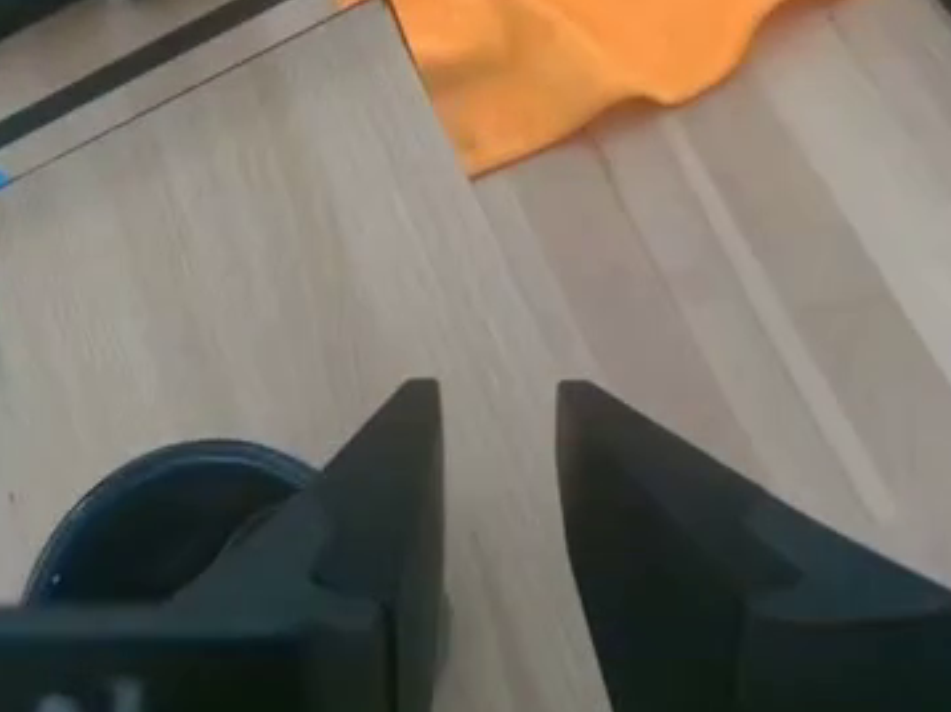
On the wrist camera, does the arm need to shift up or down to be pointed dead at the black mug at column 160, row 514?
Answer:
down
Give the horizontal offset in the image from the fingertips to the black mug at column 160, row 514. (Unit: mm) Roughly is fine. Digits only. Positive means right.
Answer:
-77
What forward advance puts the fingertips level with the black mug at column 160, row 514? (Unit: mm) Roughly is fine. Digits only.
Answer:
98
